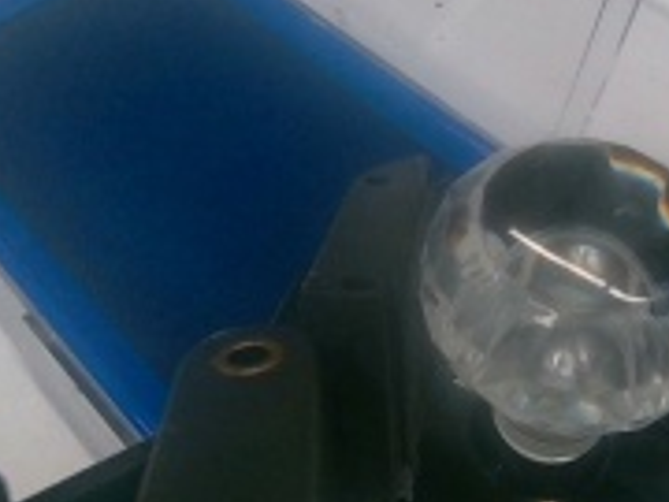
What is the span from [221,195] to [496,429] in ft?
0.29

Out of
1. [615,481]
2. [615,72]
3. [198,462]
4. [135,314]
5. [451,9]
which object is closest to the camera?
[198,462]

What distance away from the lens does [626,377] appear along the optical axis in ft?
0.25

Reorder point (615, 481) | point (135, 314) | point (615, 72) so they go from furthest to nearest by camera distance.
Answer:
point (615, 72)
point (135, 314)
point (615, 481)

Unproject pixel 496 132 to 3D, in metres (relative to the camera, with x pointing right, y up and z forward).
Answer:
(0.038, 0.028, 0.183)

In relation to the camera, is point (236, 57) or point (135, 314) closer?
point (135, 314)

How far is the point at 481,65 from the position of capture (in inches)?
7.70

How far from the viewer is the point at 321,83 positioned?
17.9cm

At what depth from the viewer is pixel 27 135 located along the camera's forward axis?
184mm

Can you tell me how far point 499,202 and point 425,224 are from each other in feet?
0.04

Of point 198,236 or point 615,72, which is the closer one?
point 198,236

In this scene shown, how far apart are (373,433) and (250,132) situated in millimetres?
104

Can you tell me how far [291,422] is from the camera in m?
0.07

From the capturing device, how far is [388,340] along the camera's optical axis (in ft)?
0.26

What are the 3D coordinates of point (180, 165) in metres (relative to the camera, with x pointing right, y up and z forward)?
(-0.030, 0.018, 0.173)

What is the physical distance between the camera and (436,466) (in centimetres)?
10.1

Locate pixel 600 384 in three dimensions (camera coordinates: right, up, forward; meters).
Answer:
(0.026, -0.013, 0.078)

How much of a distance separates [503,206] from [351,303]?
21 millimetres

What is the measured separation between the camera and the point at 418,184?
0.329 feet

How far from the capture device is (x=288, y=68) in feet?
0.60

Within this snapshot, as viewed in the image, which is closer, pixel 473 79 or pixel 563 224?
pixel 563 224

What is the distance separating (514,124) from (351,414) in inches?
4.64
